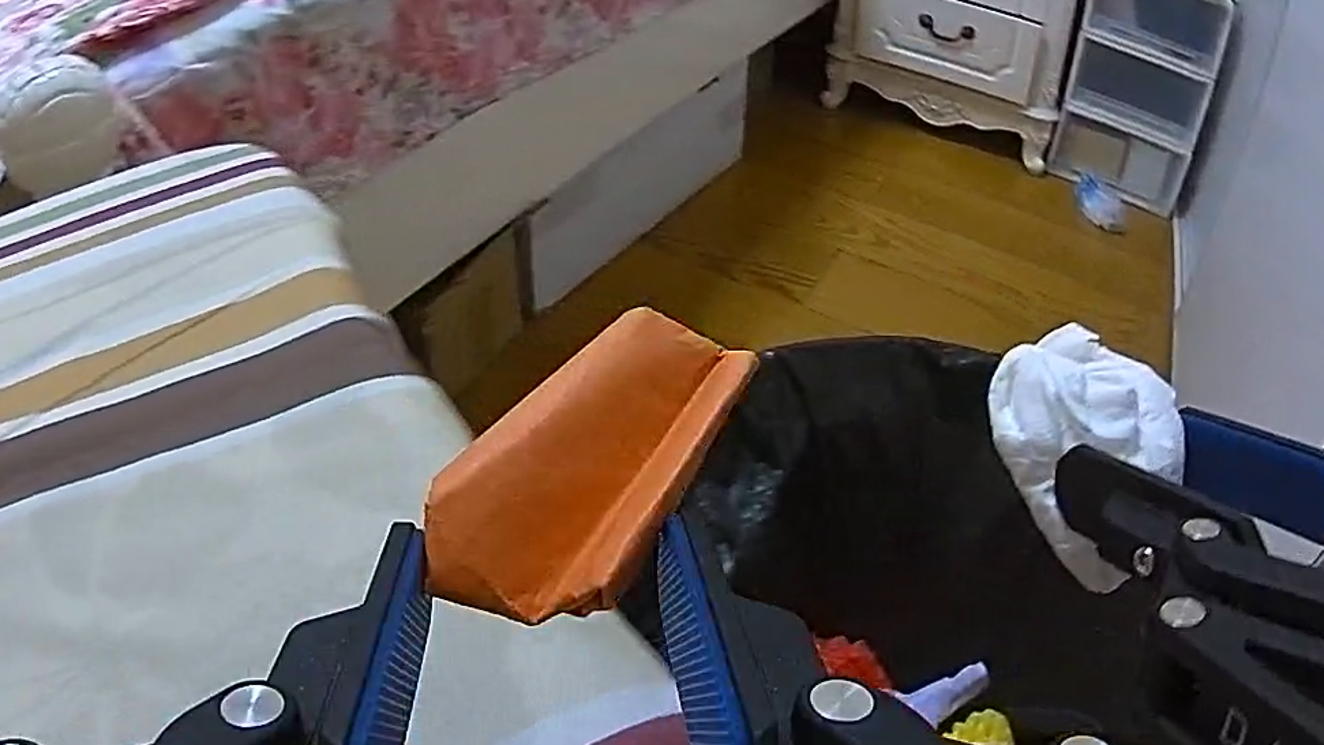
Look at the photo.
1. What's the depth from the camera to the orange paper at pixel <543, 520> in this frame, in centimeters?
11.9cm
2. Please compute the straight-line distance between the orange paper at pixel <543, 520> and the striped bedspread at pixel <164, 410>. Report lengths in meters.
0.162m
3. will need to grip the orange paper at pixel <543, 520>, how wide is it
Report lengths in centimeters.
2.8cm
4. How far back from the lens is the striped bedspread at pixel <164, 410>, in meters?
0.233m
